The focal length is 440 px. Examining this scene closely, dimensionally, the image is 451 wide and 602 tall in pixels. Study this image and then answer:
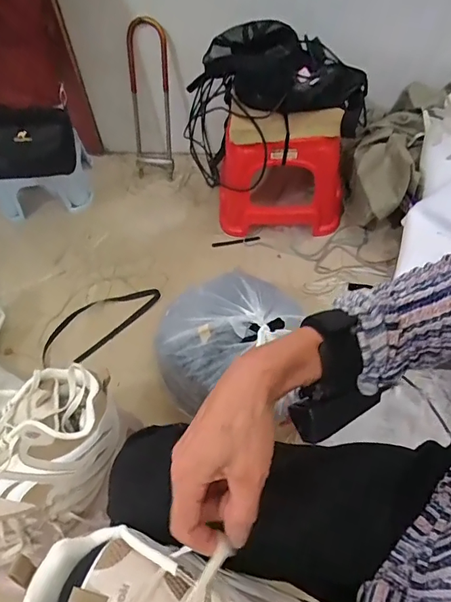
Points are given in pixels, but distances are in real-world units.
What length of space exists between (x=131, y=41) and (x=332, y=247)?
0.719m

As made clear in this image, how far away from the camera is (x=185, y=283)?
1.049 m

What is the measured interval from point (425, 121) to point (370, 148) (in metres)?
0.165

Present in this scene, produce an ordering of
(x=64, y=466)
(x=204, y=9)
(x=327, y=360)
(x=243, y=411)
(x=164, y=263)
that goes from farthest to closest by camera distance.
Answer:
(x=204, y=9) > (x=164, y=263) > (x=64, y=466) > (x=327, y=360) > (x=243, y=411)

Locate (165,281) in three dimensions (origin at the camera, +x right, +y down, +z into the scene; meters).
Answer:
(-0.146, -0.049, 1.072)

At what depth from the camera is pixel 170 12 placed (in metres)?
1.326

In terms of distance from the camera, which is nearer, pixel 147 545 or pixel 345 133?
pixel 147 545

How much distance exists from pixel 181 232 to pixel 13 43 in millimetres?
542

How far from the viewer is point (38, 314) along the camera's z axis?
1.068 m

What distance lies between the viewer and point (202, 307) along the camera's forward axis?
780 mm

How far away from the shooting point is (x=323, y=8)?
1015mm

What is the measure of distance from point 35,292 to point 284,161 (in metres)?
0.681

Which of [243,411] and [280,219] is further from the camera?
[280,219]

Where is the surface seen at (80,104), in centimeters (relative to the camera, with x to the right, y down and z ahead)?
(-41.5, -56.3, 126.2)

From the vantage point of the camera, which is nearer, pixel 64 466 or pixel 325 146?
pixel 64 466

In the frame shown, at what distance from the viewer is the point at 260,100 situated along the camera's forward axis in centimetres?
103.8

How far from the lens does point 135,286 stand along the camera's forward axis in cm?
109.0

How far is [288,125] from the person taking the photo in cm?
94.6

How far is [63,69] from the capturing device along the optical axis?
114.6 centimetres

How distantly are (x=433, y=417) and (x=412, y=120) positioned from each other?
0.768 meters

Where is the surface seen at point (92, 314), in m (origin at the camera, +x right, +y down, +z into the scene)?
(-0.316, 0.031, 1.044)

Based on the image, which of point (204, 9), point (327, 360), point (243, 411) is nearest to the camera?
point (243, 411)

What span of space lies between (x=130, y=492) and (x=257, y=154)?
0.817 meters
